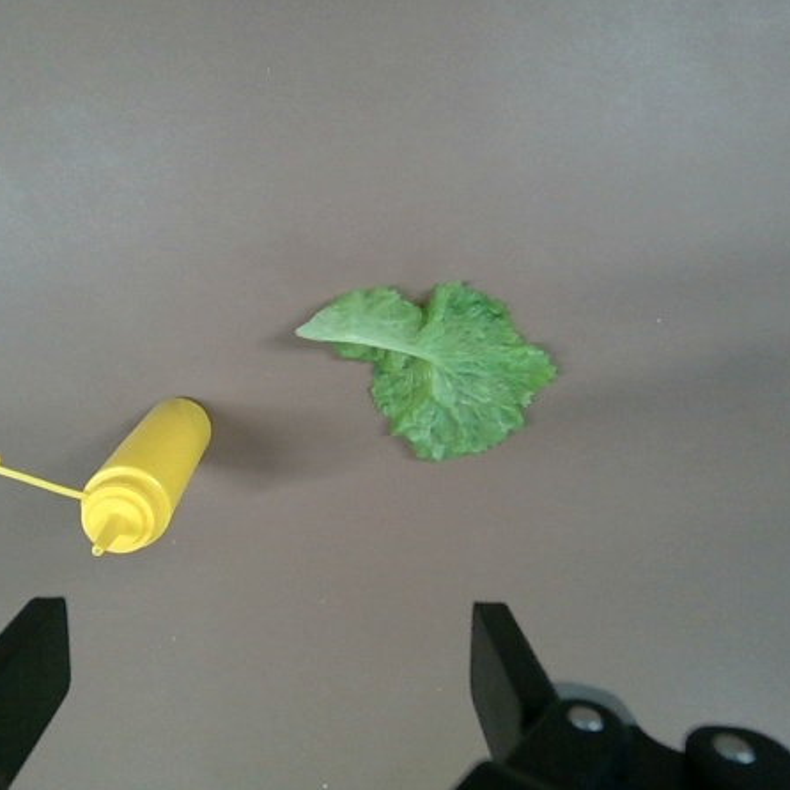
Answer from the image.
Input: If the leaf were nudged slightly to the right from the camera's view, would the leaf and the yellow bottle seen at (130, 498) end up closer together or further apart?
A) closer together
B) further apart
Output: B
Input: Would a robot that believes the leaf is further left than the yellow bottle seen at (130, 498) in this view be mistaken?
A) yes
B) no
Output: A
